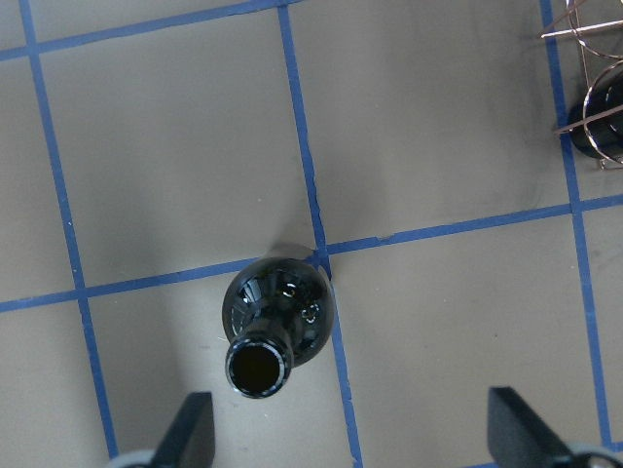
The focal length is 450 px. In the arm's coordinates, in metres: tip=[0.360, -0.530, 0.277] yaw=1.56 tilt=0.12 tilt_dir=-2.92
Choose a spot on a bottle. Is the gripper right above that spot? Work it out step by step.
Bottle: pixel (277, 302)
Where the gripper would land: (335, 294)
Error right in the image ≈ -0.035 m
Error up in the image ≈ 0.020 m
Image right, in the arm's axes = (cos(yaw), sin(yaw)) = (cos(1.56), sin(1.56)) = (0.011, 1.000)
Image up, in the arm's axes = (-sin(yaw), cos(yaw)) = (-1.000, 0.011)
Move = error right × image right + error up × image up = -0.035 × (0.011, 1.000) + 0.020 × (-1.000, 0.011) = (-0.020, -0.035) m
Goal = tip + move = (0.360, -0.530) + (-0.020, -0.035) = (0.340, -0.565) m
Length of the move = √((-0.020)² + (-0.035)²) = 0.040 m
Lined up (within 0.02 m)? 0.040 ≥ 0.02, so no
